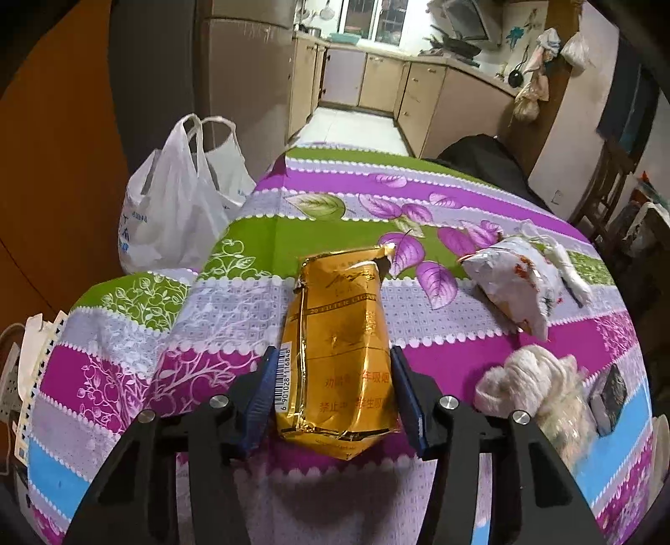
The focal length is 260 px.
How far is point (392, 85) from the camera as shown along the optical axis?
6.775ft

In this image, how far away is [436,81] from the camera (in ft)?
3.505

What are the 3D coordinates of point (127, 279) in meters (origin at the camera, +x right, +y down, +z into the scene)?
(-0.223, -0.007, 0.213)

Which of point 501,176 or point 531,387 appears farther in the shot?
point 501,176

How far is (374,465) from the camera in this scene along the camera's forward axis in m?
0.102

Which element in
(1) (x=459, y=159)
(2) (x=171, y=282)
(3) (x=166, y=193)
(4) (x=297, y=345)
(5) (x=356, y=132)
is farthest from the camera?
(5) (x=356, y=132)

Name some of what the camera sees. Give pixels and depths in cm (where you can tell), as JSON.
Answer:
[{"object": "bench", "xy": [167, 302], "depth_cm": 21.5}, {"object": "white plastic bag", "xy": [176, 209], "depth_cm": 38.1}, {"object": "crumpled white wrapper", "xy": [515, 281], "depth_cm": 14.3}, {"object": "gold cigarette pack", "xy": [339, 348], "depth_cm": 10.8}, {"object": "small dark packet", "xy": [609, 396]}]

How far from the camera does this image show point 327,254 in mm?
138

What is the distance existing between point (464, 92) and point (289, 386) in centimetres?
159.0

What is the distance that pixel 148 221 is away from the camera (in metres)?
0.373

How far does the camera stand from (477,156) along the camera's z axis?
985mm

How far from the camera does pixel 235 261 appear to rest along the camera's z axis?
0.554 feet

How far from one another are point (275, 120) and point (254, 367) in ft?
3.432

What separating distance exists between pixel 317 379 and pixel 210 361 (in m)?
0.064

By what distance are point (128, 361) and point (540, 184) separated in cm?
173.2

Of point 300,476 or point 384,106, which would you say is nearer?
point 300,476

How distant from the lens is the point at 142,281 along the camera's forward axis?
0.218m

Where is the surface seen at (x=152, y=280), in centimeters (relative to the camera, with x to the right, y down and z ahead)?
(-19.3, -0.6, 22.4)
